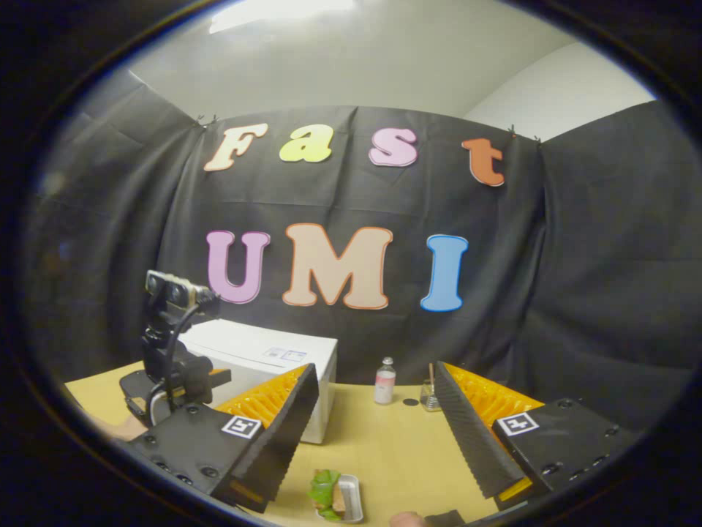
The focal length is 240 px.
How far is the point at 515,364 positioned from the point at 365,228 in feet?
3.03

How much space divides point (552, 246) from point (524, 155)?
0.50 meters

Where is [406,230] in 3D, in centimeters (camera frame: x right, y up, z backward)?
(19.4, 13.5, -80.8)

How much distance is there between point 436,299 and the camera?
2.631 feet

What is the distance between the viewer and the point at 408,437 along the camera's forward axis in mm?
462

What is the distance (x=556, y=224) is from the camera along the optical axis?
661mm

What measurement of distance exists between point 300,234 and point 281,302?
0.928ft

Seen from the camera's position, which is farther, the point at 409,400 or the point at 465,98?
the point at 465,98

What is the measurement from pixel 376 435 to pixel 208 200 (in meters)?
1.10

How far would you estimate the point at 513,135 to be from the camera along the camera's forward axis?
0.79m

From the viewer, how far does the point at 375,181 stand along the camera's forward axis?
2.695 feet

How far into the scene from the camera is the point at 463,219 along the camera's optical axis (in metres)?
0.80

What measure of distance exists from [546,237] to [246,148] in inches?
52.76

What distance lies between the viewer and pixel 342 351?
2.619 feet

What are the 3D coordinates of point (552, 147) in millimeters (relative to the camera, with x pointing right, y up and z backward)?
(898, 628, -645)

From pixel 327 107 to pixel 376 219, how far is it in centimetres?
69.2

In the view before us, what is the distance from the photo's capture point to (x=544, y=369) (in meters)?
0.58

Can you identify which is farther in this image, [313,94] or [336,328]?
[313,94]

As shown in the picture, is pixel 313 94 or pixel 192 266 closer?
pixel 192 266

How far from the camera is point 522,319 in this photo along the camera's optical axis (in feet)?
2.53

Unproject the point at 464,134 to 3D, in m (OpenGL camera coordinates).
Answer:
(0.485, 0.664, -0.809)
